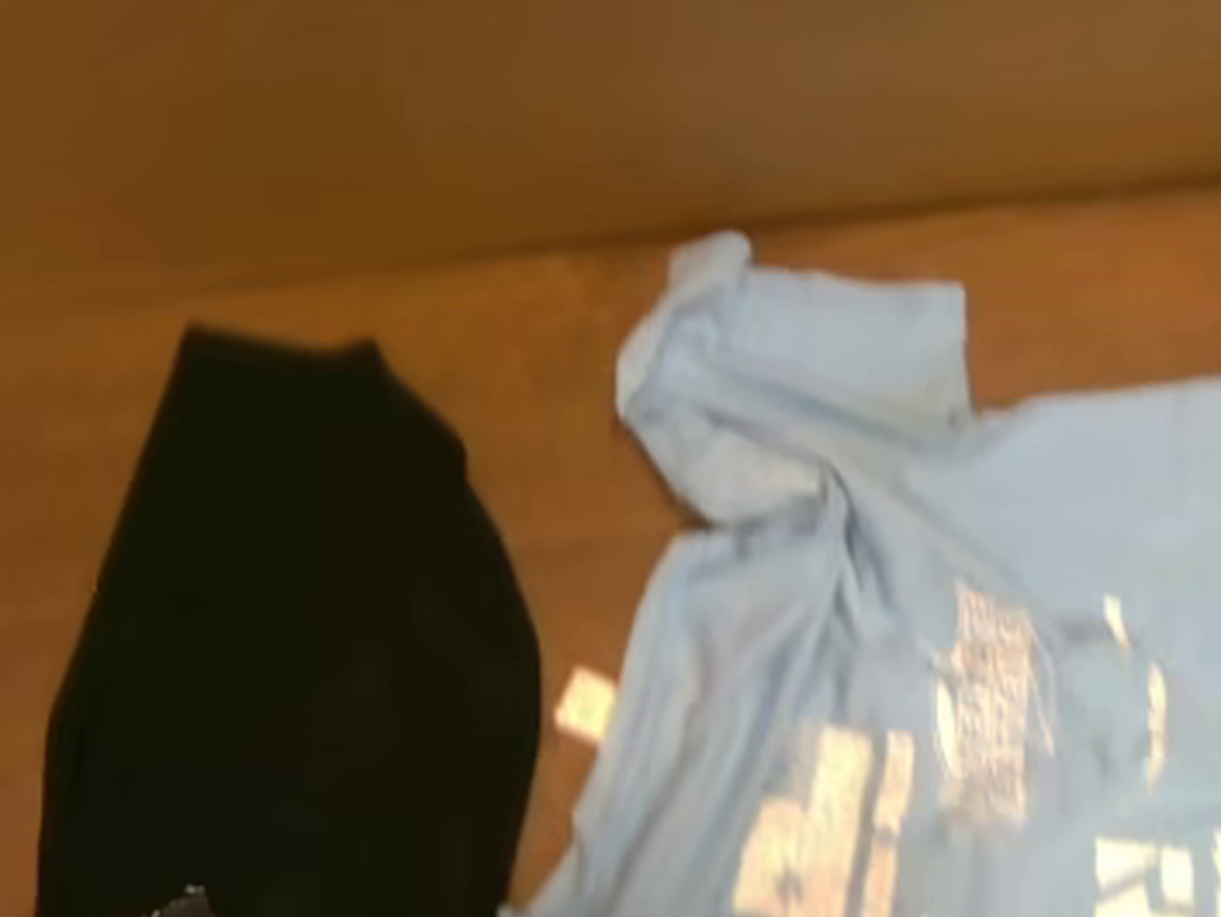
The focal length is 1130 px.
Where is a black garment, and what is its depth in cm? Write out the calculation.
Position in the image: (295, 711)
Edges: (53, 713), (522, 801)
Span in pixels = √((522 − 53)² + (801 − 713)²) = 477 px
Physical span ≈ 22.8 cm
Distance = focal length × physical span ÷ span in pixels = 1130 × 22.8 ÷ 477 = 54.0 cm
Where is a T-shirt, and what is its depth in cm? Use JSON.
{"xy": [1132, 673], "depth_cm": 51.8}
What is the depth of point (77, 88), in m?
0.467
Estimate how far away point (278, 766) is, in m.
0.508
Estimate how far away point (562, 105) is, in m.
0.505
